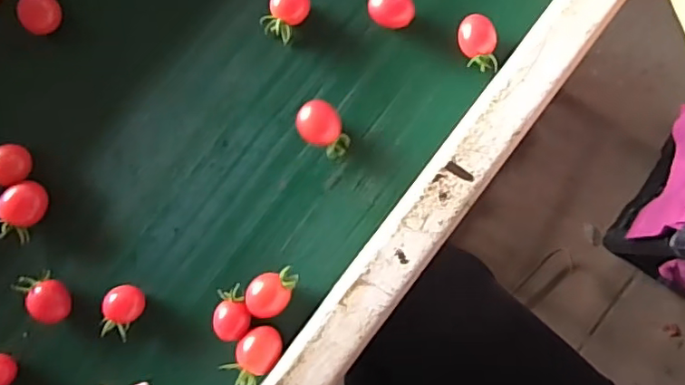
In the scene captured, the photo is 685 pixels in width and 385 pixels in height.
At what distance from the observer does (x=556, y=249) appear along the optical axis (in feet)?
2.819

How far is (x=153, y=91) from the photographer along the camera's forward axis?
0.395m

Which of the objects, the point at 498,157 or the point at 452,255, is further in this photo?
the point at 452,255

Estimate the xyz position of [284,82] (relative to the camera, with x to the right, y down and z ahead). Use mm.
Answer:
(-40, -77, 393)

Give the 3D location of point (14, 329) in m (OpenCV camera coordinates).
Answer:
(-0.217, 0.090, 0.394)

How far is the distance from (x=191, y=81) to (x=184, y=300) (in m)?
0.149

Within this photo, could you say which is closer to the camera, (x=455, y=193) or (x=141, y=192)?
(x=455, y=193)

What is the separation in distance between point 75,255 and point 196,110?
126 millimetres

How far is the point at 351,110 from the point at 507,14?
0.127 metres

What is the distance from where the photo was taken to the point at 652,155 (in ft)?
2.884

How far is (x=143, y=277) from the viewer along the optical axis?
0.392 metres

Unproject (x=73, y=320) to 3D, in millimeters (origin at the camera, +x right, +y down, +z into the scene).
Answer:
(-179, 85, 393)

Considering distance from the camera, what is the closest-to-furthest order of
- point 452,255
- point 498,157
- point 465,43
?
point 498,157 < point 465,43 < point 452,255

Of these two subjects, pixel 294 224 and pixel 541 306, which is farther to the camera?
pixel 541 306

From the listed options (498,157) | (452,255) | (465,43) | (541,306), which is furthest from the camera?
(541,306)

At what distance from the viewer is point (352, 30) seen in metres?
0.389

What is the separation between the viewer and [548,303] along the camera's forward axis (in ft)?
2.852

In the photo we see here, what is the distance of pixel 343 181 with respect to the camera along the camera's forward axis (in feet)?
1.275

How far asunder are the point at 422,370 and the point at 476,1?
307 millimetres

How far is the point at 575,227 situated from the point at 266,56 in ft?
2.148

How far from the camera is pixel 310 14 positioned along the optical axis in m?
0.389

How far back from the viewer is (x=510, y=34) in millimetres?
373

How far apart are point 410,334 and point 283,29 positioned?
0.907ft
